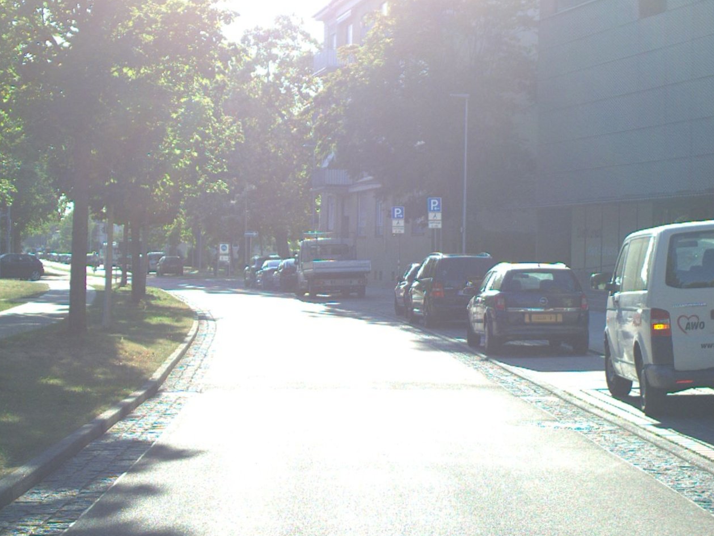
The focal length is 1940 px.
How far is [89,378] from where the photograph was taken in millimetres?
22447

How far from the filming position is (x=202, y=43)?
28274mm

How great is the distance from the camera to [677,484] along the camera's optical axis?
43.9 ft

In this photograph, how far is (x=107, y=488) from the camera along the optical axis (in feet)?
41.9

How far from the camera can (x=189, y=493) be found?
1233 cm

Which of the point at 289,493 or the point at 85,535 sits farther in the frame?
the point at 289,493

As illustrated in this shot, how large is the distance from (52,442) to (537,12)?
6065cm

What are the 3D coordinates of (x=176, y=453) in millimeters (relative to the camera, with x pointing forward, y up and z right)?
(15030, -1428, -1399)

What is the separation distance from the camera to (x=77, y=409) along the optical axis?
1820 cm

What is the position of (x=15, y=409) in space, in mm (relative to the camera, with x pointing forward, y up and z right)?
(17821, -1285, -3124)

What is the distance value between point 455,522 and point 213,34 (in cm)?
1899

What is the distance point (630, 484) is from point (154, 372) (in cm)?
1172

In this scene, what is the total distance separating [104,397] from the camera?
19.9 m

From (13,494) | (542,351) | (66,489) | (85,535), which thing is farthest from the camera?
(542,351)

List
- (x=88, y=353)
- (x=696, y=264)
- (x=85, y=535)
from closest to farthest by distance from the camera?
(x=85, y=535), (x=696, y=264), (x=88, y=353)

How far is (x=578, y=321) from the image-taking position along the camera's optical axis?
31.4 metres

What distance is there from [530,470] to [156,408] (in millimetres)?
6746

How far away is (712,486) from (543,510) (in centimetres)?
220

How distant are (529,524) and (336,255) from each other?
193 feet

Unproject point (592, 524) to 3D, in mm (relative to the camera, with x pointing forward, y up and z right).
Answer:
(11140, -1463, 1352)

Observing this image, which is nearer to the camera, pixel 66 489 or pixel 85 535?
pixel 85 535

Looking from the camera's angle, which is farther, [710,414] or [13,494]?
[710,414]

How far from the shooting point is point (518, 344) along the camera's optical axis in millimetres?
33509
